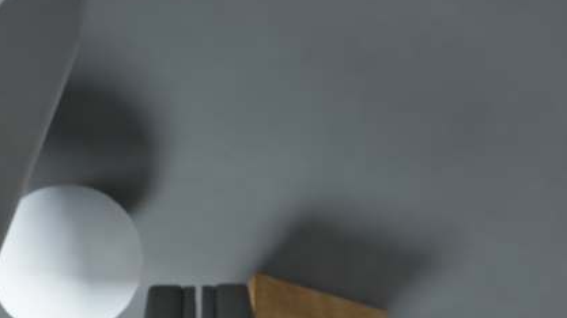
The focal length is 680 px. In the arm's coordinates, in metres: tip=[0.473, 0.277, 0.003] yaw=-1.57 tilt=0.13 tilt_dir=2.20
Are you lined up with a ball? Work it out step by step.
Ball: at (68, 261)
Where the gripper would land: (221, 97)
Gap right in the image: about -0.036 m
Gap up in the image: about -0.028 m
Image right, in the arm's axes = (cos(yaw), sin(yaw)) = (cos(-1.57), sin(-1.57)) = (0.001, -1.000)
Image up, in the arm's axes = (-sin(yaw), cos(yaw)) = (1.000, 0.001)
Move = gap right * image right + gap up * image up = -0.036 * (0.001, -1.000) + (-0.028) * (1.000, 0.001) = (-0.028, 0.036) m
Goal = tip + move = (0.473, 0.277) + (-0.028, 0.036) = (0.445, 0.313) m
Distance to move = sqrt((-0.028)^2 + 0.036^2) = 0.046 m
Lined up (within 0.02 m)? 0.046 >= 0.02, so no
